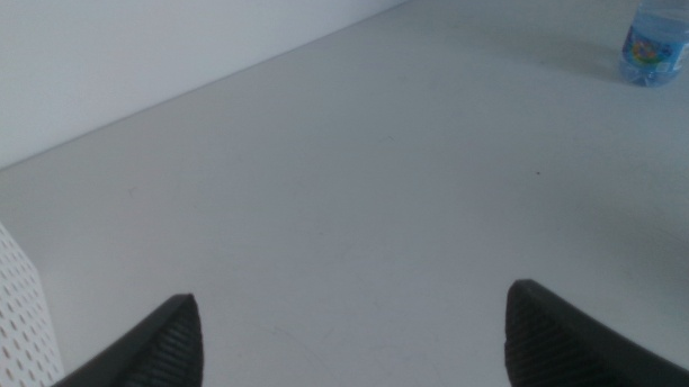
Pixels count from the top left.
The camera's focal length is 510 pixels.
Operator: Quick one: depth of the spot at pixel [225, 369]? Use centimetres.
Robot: 39.2
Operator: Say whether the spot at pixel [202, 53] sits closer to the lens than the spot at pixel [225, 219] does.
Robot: No.
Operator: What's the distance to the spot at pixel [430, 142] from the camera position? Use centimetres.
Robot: 53.7
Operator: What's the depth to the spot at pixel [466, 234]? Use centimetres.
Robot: 45.6
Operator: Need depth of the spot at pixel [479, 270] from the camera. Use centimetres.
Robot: 43.1
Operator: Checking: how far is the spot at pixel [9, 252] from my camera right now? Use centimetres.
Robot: 42.1
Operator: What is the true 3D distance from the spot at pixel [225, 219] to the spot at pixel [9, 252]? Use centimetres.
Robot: 17.7
